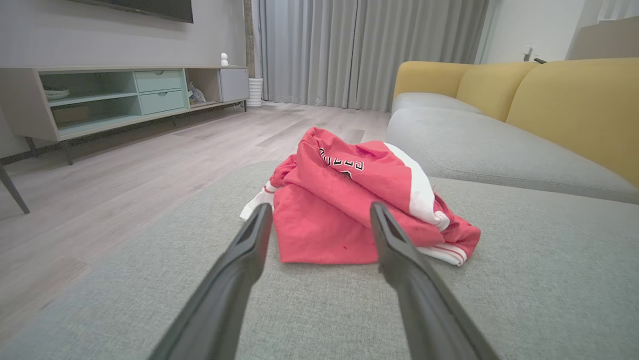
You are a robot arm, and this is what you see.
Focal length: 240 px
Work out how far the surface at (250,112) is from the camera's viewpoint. 287.6 centimetres.
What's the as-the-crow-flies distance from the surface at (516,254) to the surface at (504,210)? 10.1 centimetres.
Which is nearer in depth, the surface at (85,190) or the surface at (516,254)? The surface at (516,254).
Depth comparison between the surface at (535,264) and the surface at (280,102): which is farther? The surface at (280,102).
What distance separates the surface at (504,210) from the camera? 32.8 centimetres.
